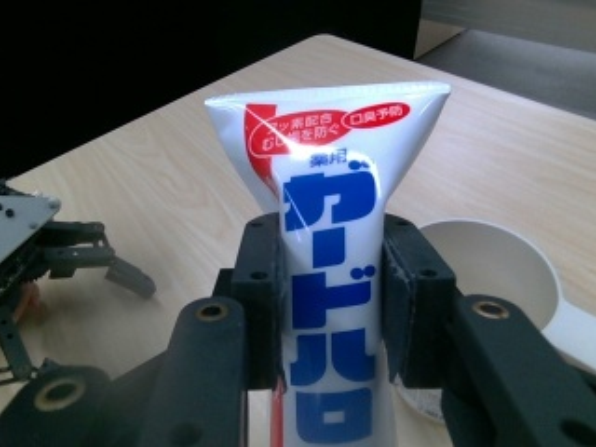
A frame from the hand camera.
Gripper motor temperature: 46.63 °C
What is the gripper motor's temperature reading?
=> The gripper motor temperature reads 46.63 °C.
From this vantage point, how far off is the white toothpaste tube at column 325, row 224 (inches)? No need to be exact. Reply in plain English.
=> The white toothpaste tube at column 325, row 224 is at a depth of 3 inches.
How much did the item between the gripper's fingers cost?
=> Can't tell from the photo.
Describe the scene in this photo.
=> A black gripper is holding a white tube with large blue Japanese lettering and red labels. Behind it is a light wood-grain tabletop with a white cup on the right. Part of a dark mechanical device can be seen on the left.
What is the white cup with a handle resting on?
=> The wooden table.
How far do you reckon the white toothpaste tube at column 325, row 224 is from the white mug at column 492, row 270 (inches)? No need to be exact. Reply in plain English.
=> In the real scene, the white toothpaste tube at column 325, row 224 and the white mug at column 492, row 270 are separated by 6 inches, point to point.
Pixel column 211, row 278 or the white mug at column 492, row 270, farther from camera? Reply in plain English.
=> When pixel column 211, row 278 and the white mug at column 492, row 270 are compared by camera distance, the farther is pixel column 211, row 278.
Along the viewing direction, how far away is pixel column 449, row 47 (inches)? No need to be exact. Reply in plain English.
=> The estimated depth of pixel column 449, row 47 from the camera is 77 inches.
